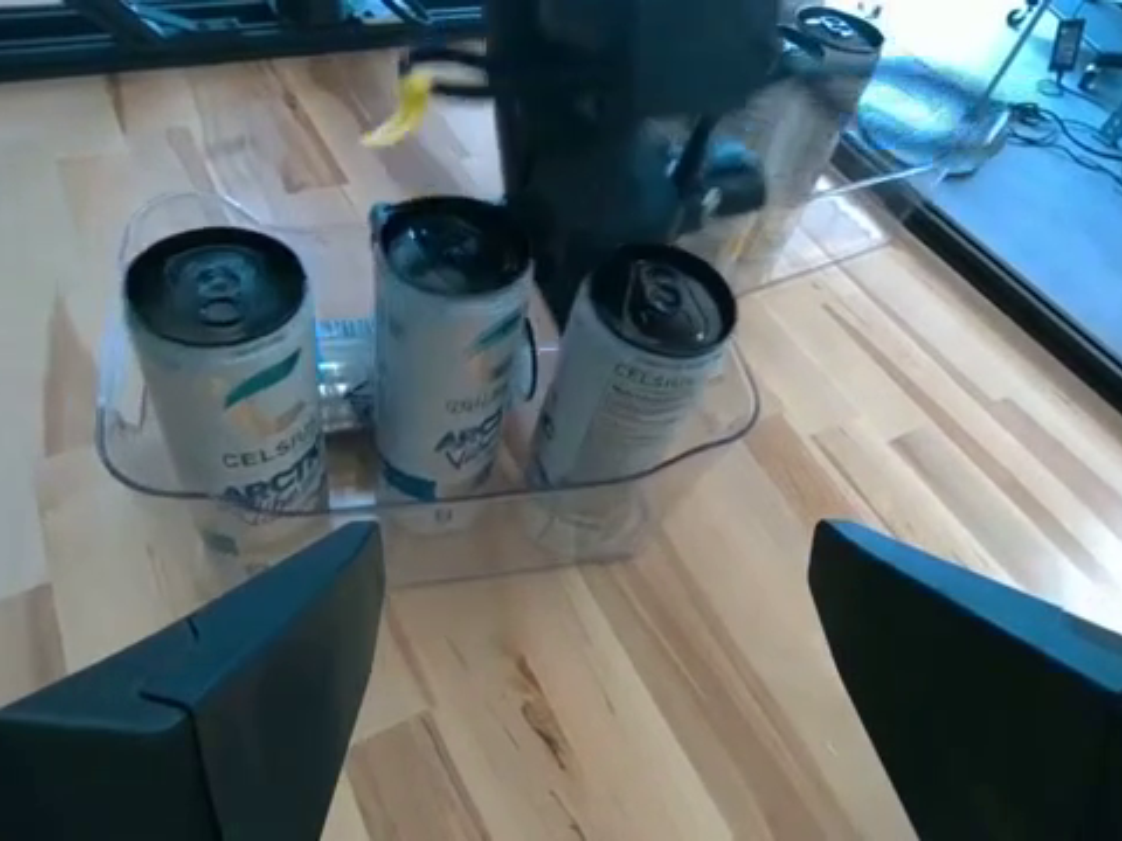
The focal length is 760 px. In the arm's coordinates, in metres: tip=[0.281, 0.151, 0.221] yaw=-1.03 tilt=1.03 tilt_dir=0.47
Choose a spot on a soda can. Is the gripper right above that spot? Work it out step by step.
Soda can: pixel (452, 246)
Spot straight below the gripper: (489, 839)
Gap right in the picture ≈ -0.031 m
Gap up in the picture ≈ 0.156 m
Picture right, in the arm's axes = (cos(yaw), sin(yaw)) = (cos(-1.03), sin(-1.03)) = (0.515, -0.857)
Picture up, in the arm's axes = (-sin(yaw), cos(yaw)) = (0.857, 0.515)
Move = gap right · picture right + gap up · picture up = -0.031 · (0.515, -0.857) + 0.156 · (0.857, 0.515) = (0.118, 0.107) m
Goal = tip + move = (0.281, 0.151) + (0.118, 0.107) = (0.399, 0.258) m
Length of the move = √(0.118² + 0.107²) = 0.159 m
Lined up (within 0.02 m)? 0.159 ≥ 0.02, so no
